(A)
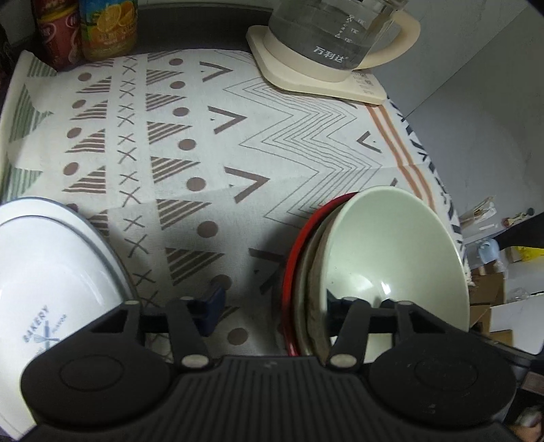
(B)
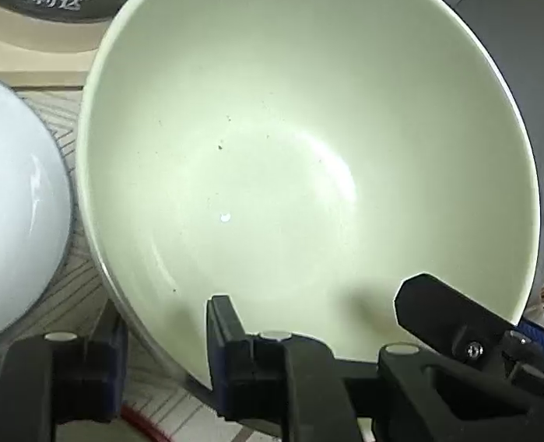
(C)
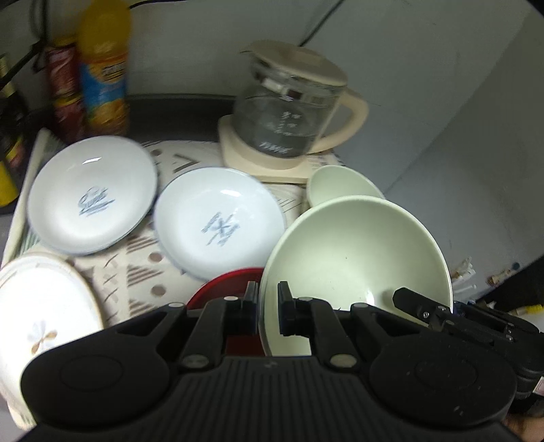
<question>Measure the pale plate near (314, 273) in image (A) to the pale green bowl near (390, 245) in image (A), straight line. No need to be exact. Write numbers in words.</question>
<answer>Ten centimetres</answer>
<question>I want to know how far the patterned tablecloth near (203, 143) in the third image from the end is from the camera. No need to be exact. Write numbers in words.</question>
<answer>Twenty-four centimetres</answer>
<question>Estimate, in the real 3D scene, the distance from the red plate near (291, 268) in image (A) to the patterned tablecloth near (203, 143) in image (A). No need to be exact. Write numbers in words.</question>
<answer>Seventeen centimetres</answer>
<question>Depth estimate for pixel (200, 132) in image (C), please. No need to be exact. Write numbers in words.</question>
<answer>Forty-three centimetres</answer>
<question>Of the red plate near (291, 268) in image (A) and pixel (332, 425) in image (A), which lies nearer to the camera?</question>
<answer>Pixel (332, 425) in image (A)</answer>
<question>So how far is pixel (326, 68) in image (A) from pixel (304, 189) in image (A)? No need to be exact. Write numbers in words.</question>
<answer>Eighteen centimetres</answer>
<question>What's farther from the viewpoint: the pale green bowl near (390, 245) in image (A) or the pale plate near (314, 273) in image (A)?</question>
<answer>The pale green bowl</answer>
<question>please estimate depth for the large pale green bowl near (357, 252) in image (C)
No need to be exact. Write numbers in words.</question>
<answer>Twenty centimetres</answer>
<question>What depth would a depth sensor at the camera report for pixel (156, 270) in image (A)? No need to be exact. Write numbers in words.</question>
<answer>Nineteen centimetres</answer>
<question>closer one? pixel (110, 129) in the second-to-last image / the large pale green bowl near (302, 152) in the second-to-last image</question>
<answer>Pixel (110, 129) in the second-to-last image</answer>
